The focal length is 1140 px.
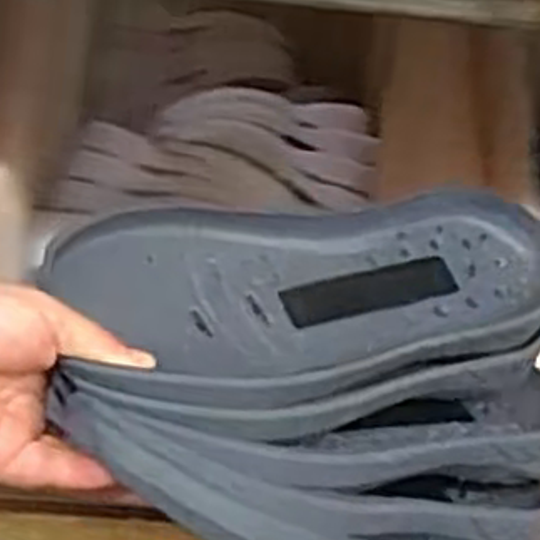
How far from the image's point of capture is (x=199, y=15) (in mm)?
1448

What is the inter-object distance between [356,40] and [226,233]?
0.901 metres

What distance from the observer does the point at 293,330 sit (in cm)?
54.9

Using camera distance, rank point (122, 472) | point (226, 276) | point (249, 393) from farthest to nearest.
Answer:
point (226, 276) → point (249, 393) → point (122, 472)

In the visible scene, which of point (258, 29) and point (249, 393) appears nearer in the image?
point (249, 393)

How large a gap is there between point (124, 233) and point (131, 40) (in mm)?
997

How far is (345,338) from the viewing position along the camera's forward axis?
56.0 cm

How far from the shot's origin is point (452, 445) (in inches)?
22.31

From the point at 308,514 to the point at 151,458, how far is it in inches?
3.03

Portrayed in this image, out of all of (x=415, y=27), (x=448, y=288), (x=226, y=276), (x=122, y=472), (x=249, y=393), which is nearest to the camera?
(x=122, y=472)

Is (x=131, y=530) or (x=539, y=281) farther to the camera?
(x=131, y=530)

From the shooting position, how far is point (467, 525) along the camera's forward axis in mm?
557

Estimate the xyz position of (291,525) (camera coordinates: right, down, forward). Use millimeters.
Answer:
(8, 103, 464)

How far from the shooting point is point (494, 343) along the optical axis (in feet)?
1.918

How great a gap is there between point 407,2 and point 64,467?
1.191 ft

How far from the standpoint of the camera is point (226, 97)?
1.263 metres

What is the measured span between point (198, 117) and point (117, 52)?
252mm

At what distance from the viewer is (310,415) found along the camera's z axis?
51.6cm

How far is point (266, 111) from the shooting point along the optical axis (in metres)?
1.301

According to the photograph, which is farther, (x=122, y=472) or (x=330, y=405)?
(x=330, y=405)

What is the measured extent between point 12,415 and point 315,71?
103.2 centimetres

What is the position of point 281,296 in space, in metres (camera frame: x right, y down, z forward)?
(0.006, 0.013, 0.558)

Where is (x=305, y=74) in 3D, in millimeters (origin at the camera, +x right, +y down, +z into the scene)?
(45, -249, 1444)
